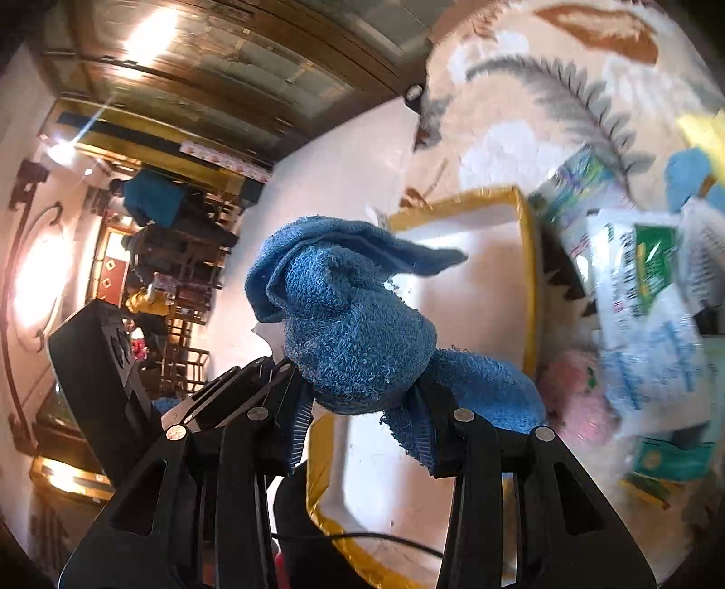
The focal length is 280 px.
How much distance separates the camera from the point at (232, 427), in centimeters? Roughly is fine.
7
How much distance separates the camera from the point at (382, 486), in centimeters? Roughly is fine.
20
How much distance separates the camera from the point at (224, 125), in centimeters? Roughly is fine.
168
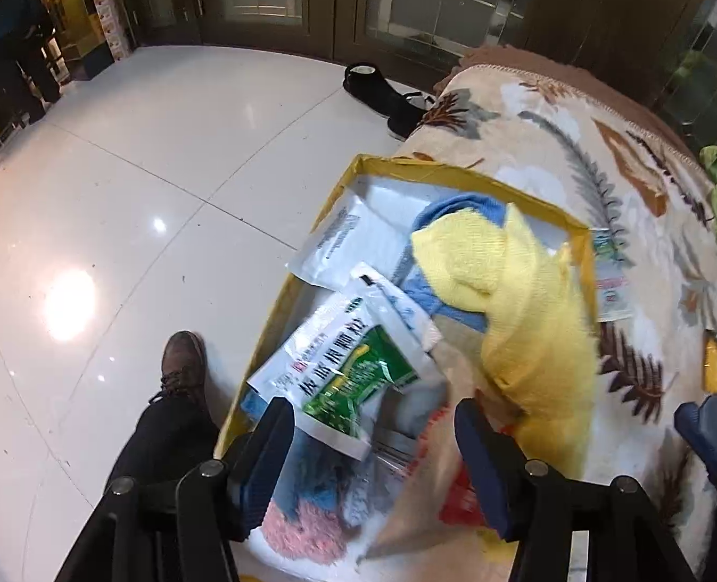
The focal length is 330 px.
How much distance separates the camera from the point at (538, 94), in centimeters? Roughly is fine.
33
How much distance separates the camera from the point at (410, 515), in centimeters? Roughly is fine.
11
How much distance separates the camera from the point at (291, 275), in centimeters? Roughly is fine.
18
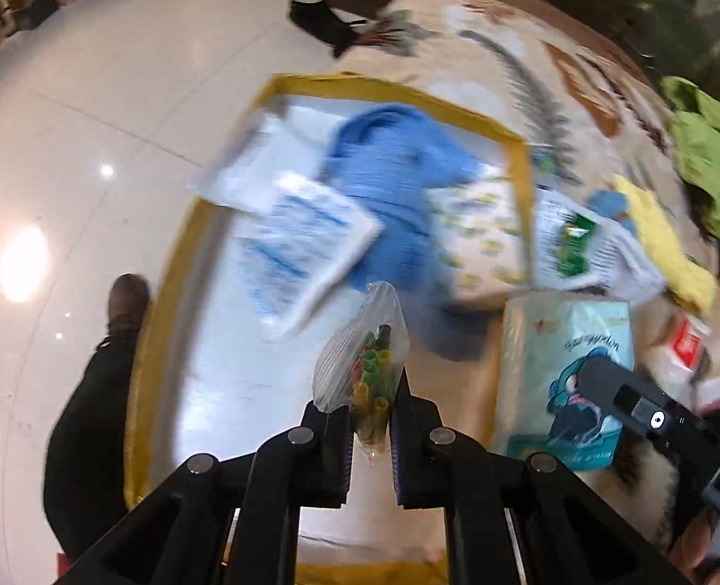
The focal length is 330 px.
How much distance separates the camera from the point at (176, 375), in centimeters? Roughly is fine.
17
How much distance separates the camera from the point at (345, 348), in centimeters? Roughly is fine.
9
How much distance separates the camera from the point at (578, 372), in centimeters? Roughly is fine.
11
